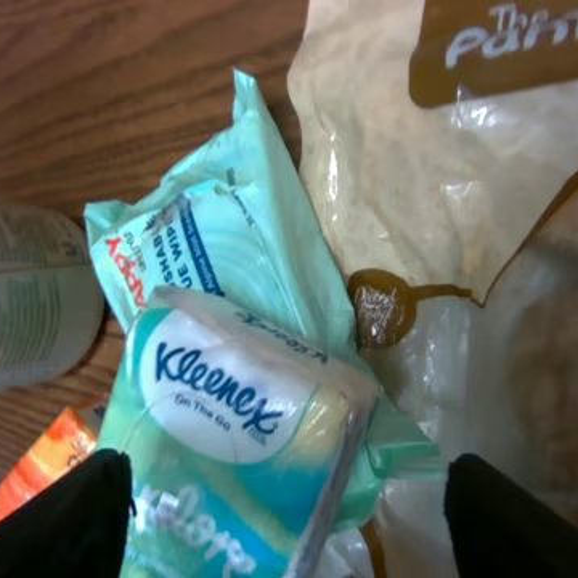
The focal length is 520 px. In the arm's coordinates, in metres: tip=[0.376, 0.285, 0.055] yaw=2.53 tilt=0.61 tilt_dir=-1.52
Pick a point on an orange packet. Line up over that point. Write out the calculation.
Orange packet: pixel (66, 442)
Spot straight below the gripper: (296, 474)
Offset right in the image ≈ -0.093 m
Offset up in the image ≈ -0.012 m (measured parallel to the ground, though from here the point appears above the landing spot)
Image right, in the arm's axes = (cos(yaw), sin(yaw)) = (cos(2.53), sin(2.53)) = (-0.819, 0.574)
Image up, in the arm's axes = (-sin(yaw), cos(yaw)) = (-0.574, -0.819)
Move = offset right × image right + offset up × image up = -0.093 × (-0.819, 0.574) + (-0.012) × (-0.574, -0.819) = (0.083, -0.044) m
Goal = tip + move = (0.376, 0.285) + (0.083, -0.044) = (0.459, 0.241) m
Distance to move = √(0.083² + (-0.044)²) = 0.094 m
Already lined up (within 0.02 m)? 0.094 ≥ 0.02, so no
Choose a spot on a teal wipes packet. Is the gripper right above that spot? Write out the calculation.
Teal wipes packet: pixel (238, 418)
Spot straight below the gripper: (296, 474)
Offset right in the image ≈ -0.010 m
Offset up in the image ≈ 0.010 m
Image right, in the arm's axes = (cos(yaw), sin(yaw)) = (cos(2.53), sin(2.53)) = (-0.819, 0.574)
Image up, in the arm's axes = (-sin(yaw), cos(yaw)) = (-0.574, -0.819)
Move = offset right × image right + offset up × image up = -0.010 × (-0.819, 0.574) + 0.010 × (-0.574, -0.819) = (0.002, -0.014) m
Goal = tip + move = (0.376, 0.285) + (0.002, -0.014) = (0.378, 0.271) m
Distance to move = √(0.002² + (-0.014)²) = 0.014 m
Lined up (within 0.02 m)? 0.014 < 0.02, so yes
